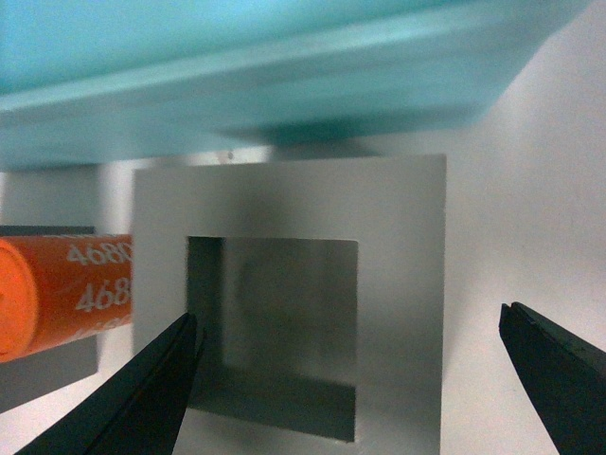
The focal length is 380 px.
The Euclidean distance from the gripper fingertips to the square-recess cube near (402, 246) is 26mm.
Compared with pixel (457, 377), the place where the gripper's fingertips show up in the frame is higher.
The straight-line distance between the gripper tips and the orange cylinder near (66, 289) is 105mm.
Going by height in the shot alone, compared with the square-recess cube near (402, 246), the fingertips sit lower.
